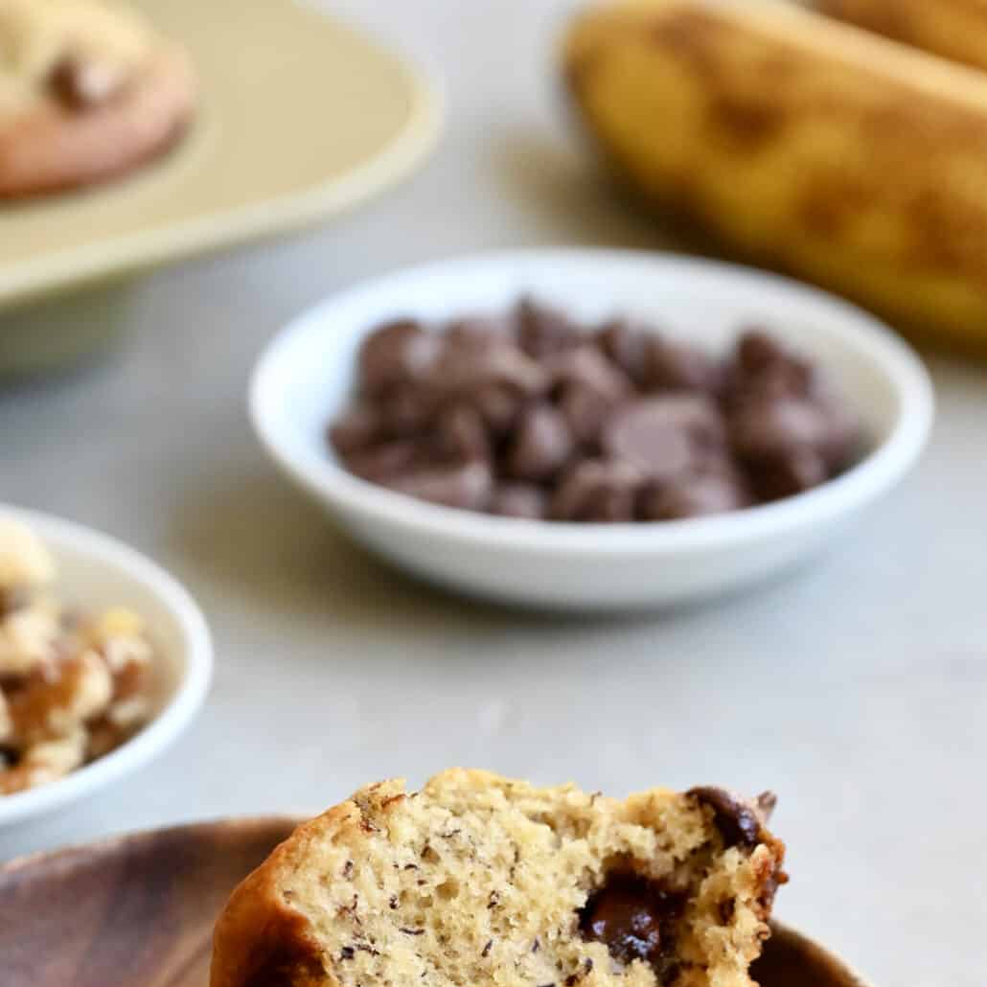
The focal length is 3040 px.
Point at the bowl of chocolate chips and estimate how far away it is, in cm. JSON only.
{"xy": [592, 424], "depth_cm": 50.2}
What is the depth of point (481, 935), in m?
0.359
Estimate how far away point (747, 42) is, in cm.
59.7
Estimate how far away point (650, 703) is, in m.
0.480
